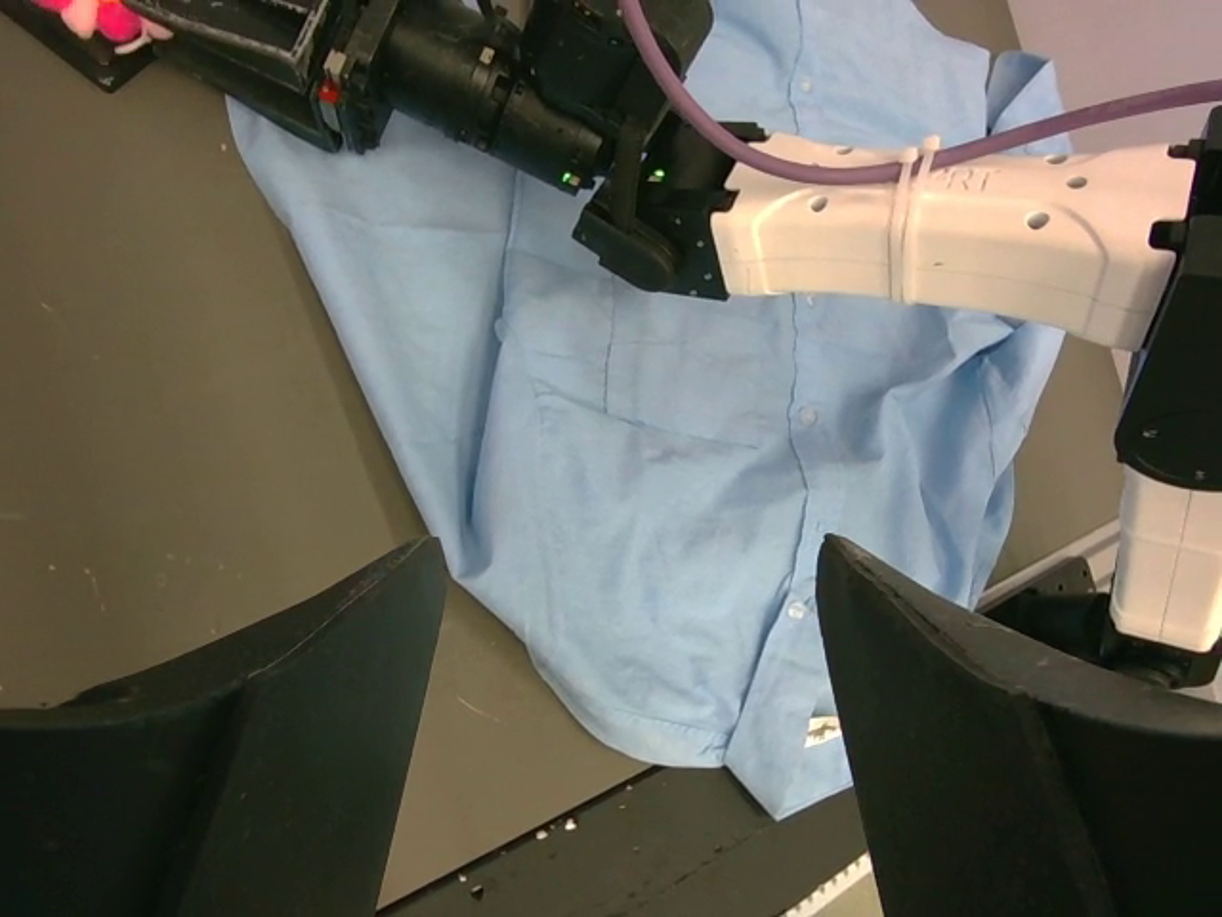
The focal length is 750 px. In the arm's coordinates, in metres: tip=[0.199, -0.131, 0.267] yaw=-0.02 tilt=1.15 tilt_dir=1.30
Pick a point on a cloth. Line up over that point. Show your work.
Cloth: pixel (631, 463)
Spot straight below the gripper: (380, 595)
Error right in the picture ≈ 0.133 m
Error up in the picture ≈ 0.079 m
Picture right, in the arm's axes = (cos(yaw), sin(yaw)) = (cos(-0.02), sin(-0.02)) = (1.000, -0.020)
Picture up, in the arm's axes = (-sin(yaw), cos(yaw)) = (0.020, 1.000)
Move = error right · picture right + error up · picture up = 0.133 · (1.000, -0.020) + 0.079 · (0.020, 1.000) = (0.135, 0.076) m
Target = tip + move = (0.199, -0.131) + (0.135, 0.076) = (0.334, -0.055) m
Distance to move = √(0.135² + 0.076²) = 0.155 m
Already lined up (within 0.02 m)? 0.155 ≥ 0.02, so no
